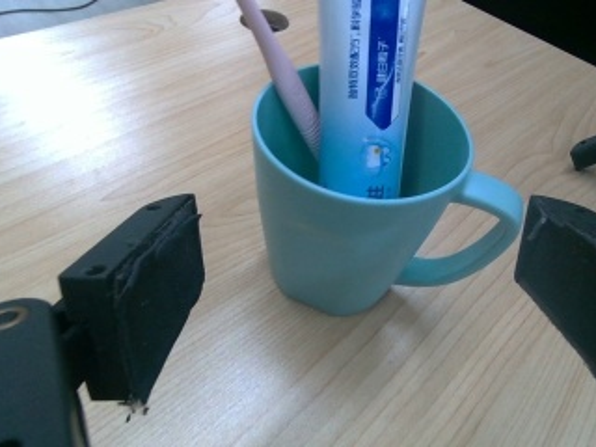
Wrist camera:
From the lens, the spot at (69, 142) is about 11 inches away.
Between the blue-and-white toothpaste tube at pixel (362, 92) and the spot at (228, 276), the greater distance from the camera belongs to the spot at (228, 276).
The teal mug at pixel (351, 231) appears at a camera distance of 6 inches.
